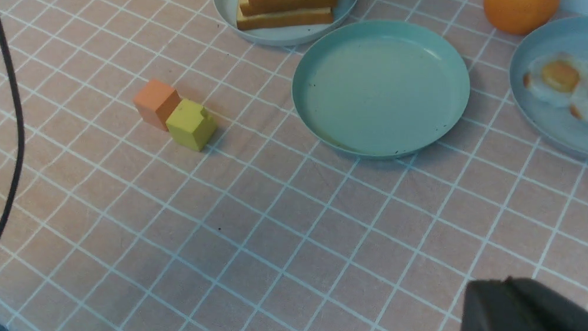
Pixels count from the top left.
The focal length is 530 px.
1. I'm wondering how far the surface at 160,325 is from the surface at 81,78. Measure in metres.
0.340
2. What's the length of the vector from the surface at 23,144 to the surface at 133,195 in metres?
0.123
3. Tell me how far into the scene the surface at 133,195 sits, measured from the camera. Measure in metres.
0.556
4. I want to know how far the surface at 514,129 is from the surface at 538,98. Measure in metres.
0.046
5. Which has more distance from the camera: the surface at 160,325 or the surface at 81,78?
surface at 81,78
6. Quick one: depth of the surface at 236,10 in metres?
0.691
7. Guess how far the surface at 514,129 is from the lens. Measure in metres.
0.557
